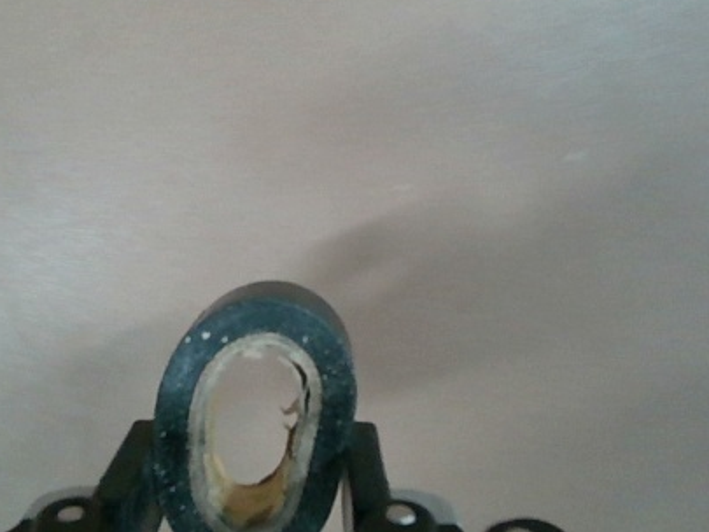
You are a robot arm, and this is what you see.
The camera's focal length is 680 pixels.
The distance from the camera to the small dark tape roll at x=251, y=427 is 23 cm.
The distance from the camera to pixel x=11, y=184 is 21 cm.
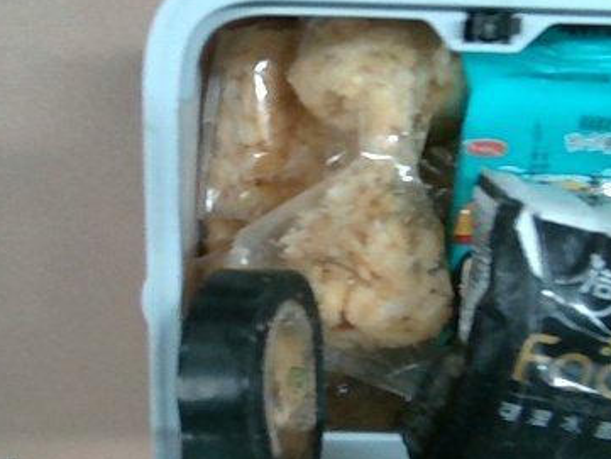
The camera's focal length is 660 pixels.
The distance from the camera to the black wrapper at x=598, y=351 is 15 cm.
The distance from the camera to pixel x=119, y=11 is 25 cm.
